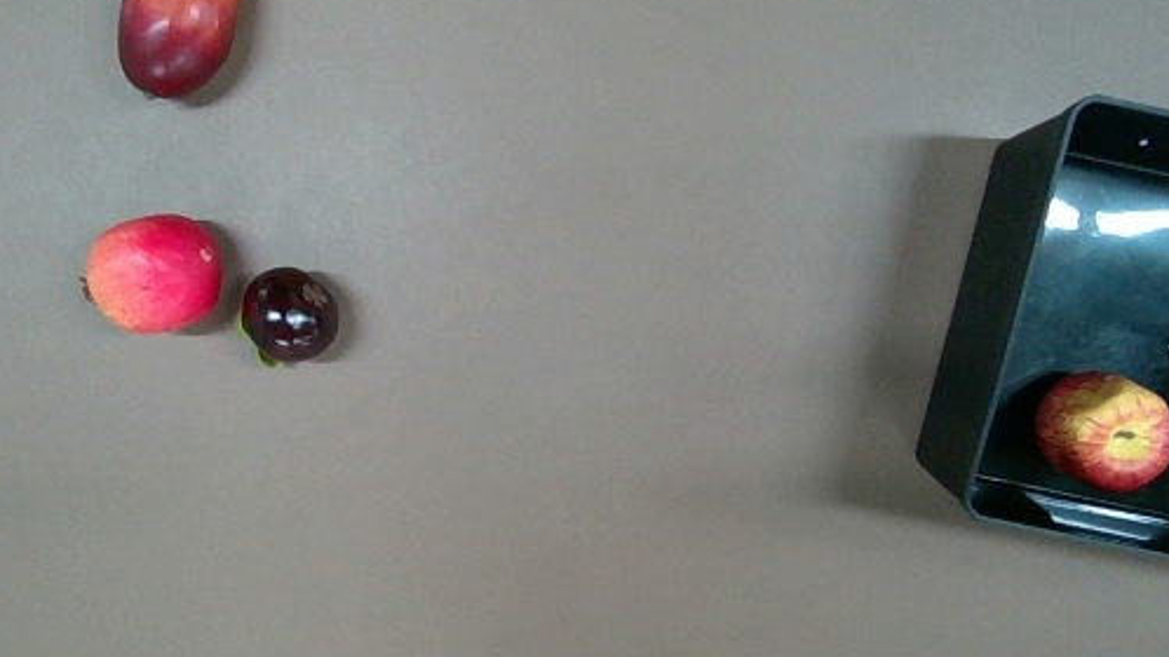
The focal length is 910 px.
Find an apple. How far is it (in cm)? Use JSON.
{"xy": [1109, 435], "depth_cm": 54.5}
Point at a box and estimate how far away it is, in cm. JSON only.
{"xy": [1130, 219], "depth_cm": 59.3}
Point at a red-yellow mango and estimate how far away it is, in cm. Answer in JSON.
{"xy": [179, 3], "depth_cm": 53.9}
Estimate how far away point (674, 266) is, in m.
0.603
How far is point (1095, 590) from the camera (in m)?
0.629
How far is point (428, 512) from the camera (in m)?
0.630
